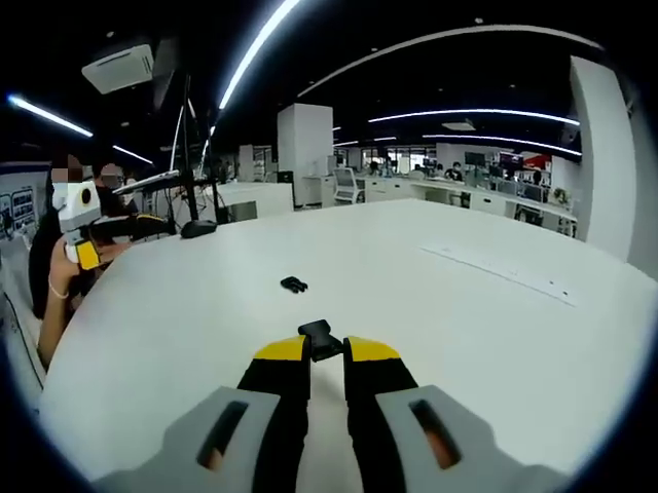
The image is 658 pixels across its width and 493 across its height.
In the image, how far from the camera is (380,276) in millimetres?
273

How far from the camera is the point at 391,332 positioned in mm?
175

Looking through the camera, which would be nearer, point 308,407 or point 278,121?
point 308,407

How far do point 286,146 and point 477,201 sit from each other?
4226mm

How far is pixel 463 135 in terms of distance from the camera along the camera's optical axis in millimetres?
4413

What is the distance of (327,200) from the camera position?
389.5cm

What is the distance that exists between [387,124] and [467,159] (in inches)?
88.20

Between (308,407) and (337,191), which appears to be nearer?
(308,407)

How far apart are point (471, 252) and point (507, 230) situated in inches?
11.45

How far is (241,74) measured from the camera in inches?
93.51

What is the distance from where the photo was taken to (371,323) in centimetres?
18.8

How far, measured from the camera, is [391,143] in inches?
199.17

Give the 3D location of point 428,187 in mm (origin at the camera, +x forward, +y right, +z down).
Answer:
(2567, 1307, -760)

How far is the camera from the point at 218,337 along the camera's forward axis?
166 mm

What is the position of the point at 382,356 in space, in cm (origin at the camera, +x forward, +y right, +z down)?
(8.5, 2.4, 4.9)

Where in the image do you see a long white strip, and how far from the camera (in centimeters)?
(494, 270), 26.2 centimeters

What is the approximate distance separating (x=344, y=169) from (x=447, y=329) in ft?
10.65

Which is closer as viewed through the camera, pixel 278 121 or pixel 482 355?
pixel 482 355
